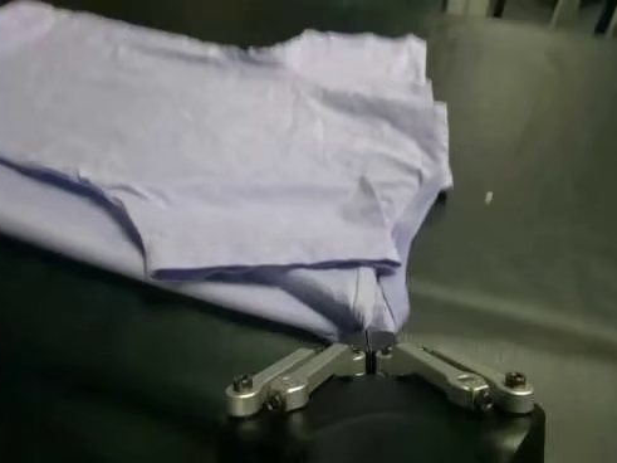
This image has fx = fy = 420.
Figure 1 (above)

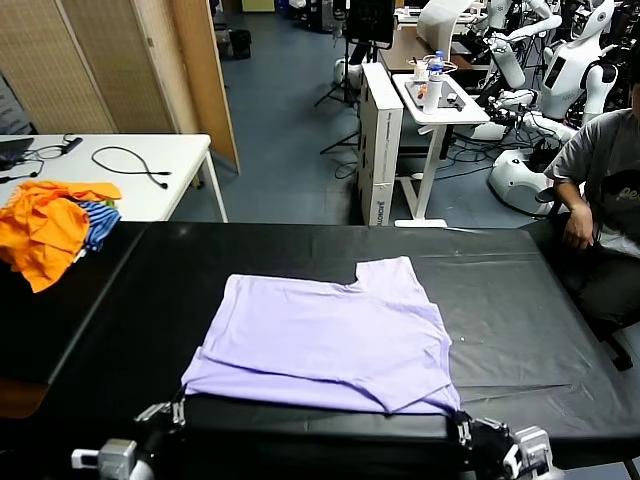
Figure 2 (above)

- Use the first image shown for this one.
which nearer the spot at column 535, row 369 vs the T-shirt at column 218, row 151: the spot at column 535, row 369
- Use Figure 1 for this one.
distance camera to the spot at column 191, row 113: 15 inches
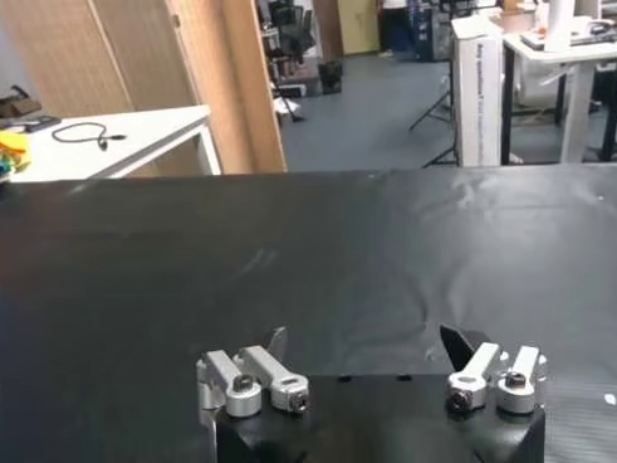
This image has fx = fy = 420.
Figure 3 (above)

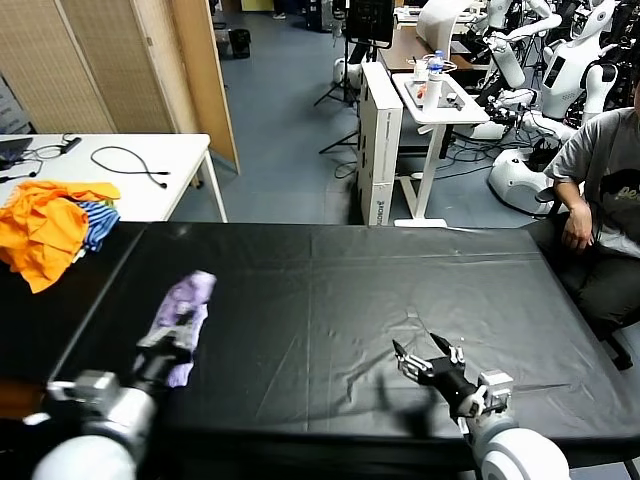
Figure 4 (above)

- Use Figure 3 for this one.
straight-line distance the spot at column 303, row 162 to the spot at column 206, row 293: 108 inches
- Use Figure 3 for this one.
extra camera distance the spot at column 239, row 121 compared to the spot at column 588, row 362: 87 inches
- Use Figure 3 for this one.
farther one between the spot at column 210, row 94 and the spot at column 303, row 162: the spot at column 303, row 162
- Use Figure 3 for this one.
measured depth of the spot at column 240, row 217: 22 inches
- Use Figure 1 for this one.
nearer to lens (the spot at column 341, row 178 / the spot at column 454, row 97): the spot at column 341, row 178
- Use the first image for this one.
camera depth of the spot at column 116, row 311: 10 inches
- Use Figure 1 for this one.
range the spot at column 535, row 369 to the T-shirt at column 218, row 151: 11 inches
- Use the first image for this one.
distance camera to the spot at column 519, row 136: 14 inches
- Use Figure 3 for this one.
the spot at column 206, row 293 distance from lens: 17 inches
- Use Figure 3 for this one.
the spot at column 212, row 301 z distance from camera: 16 inches
